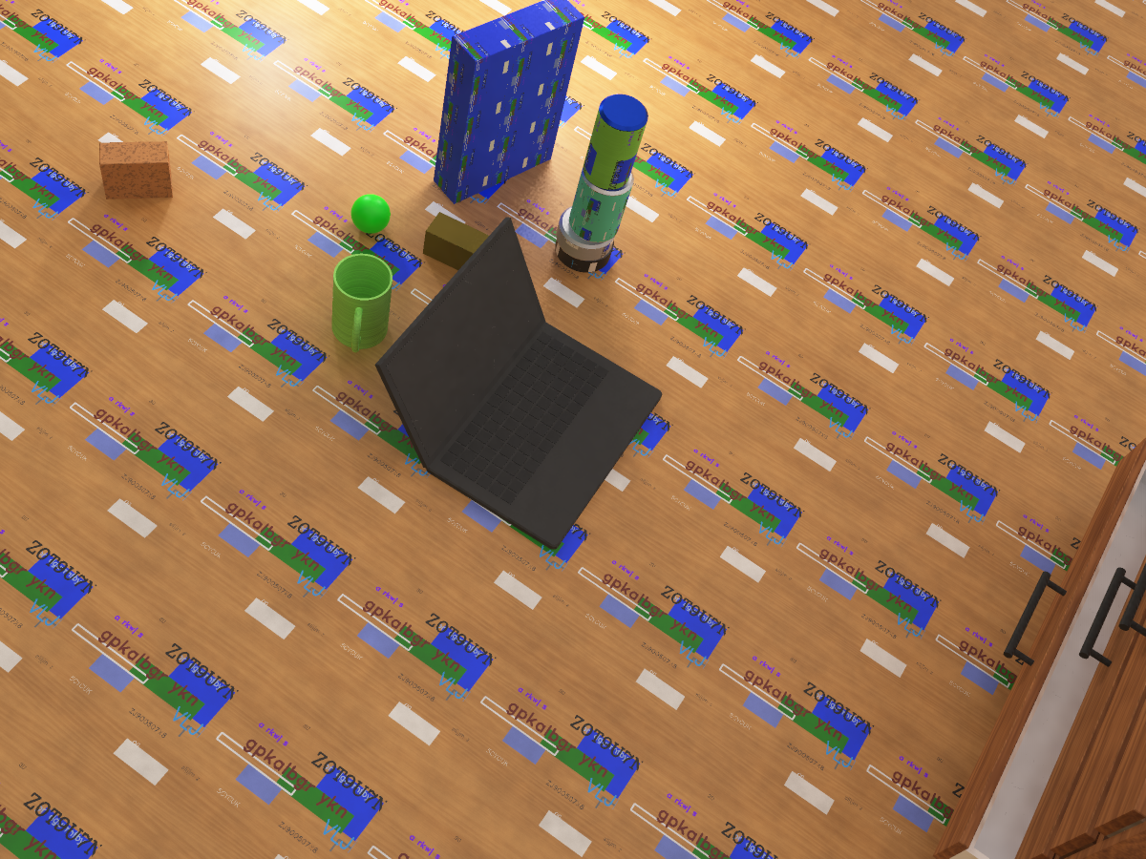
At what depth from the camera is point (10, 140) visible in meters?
1.836

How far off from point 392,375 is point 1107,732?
902 millimetres

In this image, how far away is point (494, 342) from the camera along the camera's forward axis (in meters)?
1.732

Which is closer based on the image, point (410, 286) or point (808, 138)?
point (410, 286)

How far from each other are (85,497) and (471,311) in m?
0.537

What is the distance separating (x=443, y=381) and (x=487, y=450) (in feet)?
0.372

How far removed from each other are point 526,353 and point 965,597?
689mm

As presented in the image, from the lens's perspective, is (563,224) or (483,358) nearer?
(483,358)

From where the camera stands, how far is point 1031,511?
1824 mm

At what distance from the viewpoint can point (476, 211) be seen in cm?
192.6

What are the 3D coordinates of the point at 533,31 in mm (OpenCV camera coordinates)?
(-54, -544, 1734)

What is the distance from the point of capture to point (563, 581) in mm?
1633

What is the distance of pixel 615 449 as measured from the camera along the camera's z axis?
173.7 cm

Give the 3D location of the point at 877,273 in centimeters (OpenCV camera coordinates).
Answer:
(48.0, -24.7, 200.9)

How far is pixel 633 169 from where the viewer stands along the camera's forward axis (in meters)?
2.030

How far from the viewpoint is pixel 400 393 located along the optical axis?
1.588 metres

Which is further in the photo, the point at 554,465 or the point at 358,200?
the point at 358,200
